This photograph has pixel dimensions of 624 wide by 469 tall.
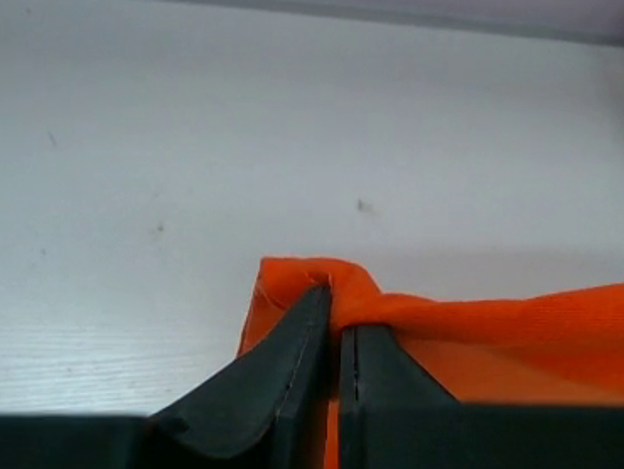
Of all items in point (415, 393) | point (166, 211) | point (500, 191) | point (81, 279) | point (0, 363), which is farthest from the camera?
point (500, 191)

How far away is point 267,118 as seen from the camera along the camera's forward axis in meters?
0.675

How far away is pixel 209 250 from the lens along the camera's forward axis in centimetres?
58.9

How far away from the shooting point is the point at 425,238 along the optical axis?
2.101ft

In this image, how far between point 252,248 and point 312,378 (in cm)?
50.1

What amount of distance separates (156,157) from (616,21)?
64.3 cm

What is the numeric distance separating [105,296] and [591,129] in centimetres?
57.4

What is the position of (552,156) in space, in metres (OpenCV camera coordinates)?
(0.273, -0.089, 0.730)

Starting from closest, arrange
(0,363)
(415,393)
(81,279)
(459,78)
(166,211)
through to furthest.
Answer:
(415,393)
(0,363)
(81,279)
(166,211)
(459,78)

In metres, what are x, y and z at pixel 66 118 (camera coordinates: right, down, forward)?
(-0.227, -0.108, 0.628)

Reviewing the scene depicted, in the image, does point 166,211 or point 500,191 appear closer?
point 166,211

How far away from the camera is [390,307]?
12.9cm

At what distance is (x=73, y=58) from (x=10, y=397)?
1.104 ft

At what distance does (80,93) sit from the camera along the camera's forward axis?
2.117ft

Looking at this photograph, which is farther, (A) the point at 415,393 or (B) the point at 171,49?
(B) the point at 171,49

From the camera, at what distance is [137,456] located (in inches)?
1.47

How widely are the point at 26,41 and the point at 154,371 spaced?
36.2cm

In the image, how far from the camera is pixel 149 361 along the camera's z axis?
53.2cm

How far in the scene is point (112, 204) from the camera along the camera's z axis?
59.3 cm

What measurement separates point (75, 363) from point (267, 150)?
0.264m

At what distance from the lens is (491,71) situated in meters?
0.780

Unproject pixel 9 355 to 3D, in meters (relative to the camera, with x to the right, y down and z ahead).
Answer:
(-0.228, 0.091, 0.515)

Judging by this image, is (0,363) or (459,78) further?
(459,78)
